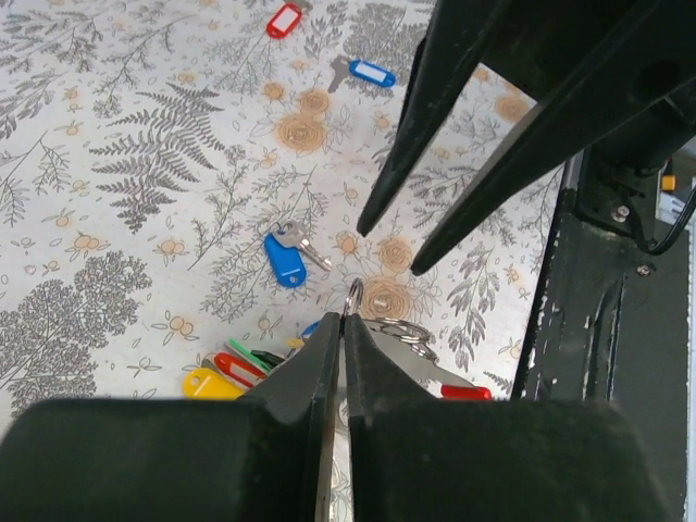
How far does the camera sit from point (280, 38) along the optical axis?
0.43 metres

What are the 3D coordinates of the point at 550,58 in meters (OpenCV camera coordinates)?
(0.063, -0.066, 0.132)

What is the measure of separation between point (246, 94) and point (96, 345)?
24.9 centimetres

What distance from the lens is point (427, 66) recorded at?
107mm

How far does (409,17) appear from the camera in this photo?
1.549ft

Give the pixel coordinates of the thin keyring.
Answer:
[353,296]

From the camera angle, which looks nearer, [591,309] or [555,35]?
[555,35]

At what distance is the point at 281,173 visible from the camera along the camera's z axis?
352mm

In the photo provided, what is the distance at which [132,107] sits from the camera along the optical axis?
0.36 meters

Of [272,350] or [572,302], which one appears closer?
[272,350]

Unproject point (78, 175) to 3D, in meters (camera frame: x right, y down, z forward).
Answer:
(-0.211, -0.071, 0.325)

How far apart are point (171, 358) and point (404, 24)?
0.42 m

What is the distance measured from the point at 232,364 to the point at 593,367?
0.849 feet

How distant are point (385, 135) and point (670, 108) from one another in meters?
0.23

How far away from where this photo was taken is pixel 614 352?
12.48 inches

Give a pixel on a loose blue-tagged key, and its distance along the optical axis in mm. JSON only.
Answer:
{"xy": [286, 259], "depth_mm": 313}

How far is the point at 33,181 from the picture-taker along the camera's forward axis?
0.32 m

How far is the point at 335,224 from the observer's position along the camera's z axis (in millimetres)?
337

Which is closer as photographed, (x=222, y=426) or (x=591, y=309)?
(x=222, y=426)
